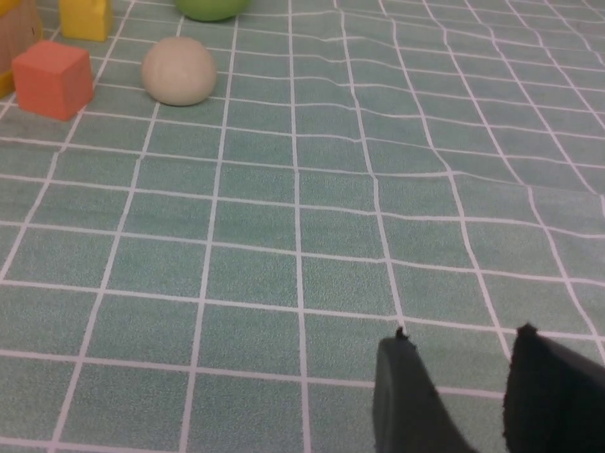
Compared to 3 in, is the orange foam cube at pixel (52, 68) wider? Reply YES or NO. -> NO
